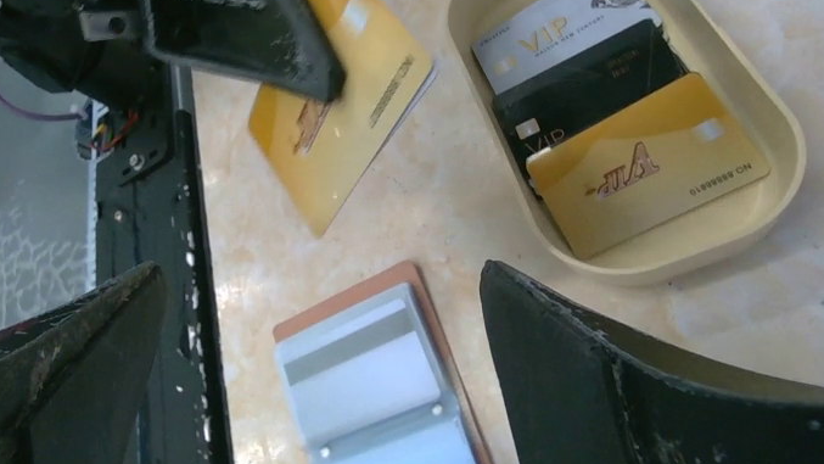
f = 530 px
**How far am I from the black card located at (561, 101), measured at the fingertips, in cm?**
About 18.5 cm straight-line.

**if the hand moves 2.4 cm straight ahead, does it still fall short of the yellow card located at (320, 140)
True or false?**
true

**For alignment with the yellow card located at (320, 140), what lateral step should the arm take, in cm?**
Best guess: 0.1 cm to the left.

